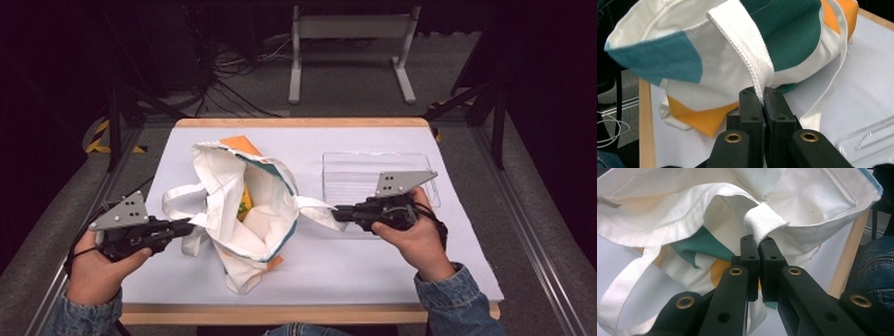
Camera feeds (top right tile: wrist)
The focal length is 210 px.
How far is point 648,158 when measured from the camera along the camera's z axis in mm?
280

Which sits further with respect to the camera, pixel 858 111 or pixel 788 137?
pixel 858 111

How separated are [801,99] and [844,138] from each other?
86mm

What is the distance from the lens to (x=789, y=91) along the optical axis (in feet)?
1.12

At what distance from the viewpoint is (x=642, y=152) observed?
0.29 m

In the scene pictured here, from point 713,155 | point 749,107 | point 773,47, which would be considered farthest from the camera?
point 773,47

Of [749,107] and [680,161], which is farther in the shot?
[680,161]

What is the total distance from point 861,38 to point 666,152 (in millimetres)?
427

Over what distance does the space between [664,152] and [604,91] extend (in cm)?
21.2

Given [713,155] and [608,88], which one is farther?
[608,88]

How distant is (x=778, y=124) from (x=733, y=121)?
2.3cm

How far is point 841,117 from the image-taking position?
0.30 m

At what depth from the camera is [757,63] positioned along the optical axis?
10.9cm

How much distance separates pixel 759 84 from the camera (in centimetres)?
10.3

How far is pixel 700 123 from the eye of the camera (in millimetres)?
275

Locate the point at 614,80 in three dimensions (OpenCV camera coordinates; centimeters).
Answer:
(-26.2, -0.8, 40.6)

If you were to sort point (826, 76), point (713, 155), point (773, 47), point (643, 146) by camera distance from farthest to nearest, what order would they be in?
point (826, 76) > point (643, 146) > point (773, 47) > point (713, 155)

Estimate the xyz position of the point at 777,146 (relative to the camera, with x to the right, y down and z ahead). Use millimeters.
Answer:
(12, 24, 78)

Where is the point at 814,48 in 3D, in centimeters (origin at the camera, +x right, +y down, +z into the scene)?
(8.7, -4.4, 26.2)

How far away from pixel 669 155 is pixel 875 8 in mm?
1641

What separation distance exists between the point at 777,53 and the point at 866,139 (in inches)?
6.40

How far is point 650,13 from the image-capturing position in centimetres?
23.8

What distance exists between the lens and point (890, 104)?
0.31 m
